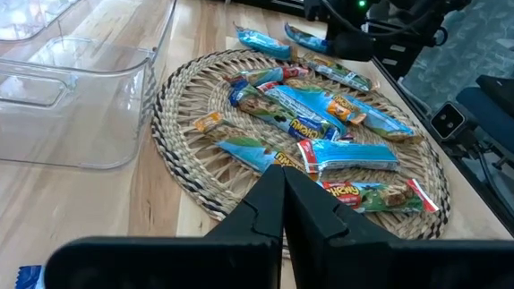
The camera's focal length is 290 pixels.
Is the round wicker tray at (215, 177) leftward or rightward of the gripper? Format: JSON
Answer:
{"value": "left"}
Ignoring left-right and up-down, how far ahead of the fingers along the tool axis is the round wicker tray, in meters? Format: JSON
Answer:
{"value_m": 0.126}
